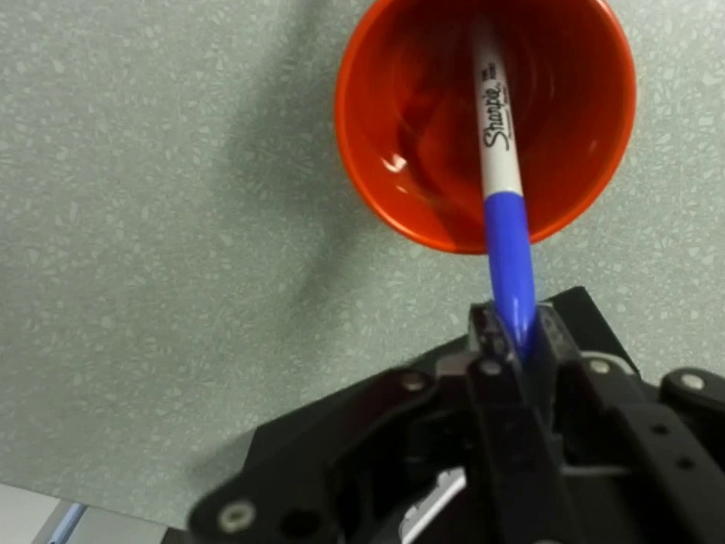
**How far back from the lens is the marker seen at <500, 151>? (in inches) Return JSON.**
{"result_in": 7.1}

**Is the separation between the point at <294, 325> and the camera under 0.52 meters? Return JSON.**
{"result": true}

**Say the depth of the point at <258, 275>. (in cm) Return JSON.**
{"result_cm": 28.7}

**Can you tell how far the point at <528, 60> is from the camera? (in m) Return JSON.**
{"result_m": 0.218}

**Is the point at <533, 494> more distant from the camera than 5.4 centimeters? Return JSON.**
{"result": true}

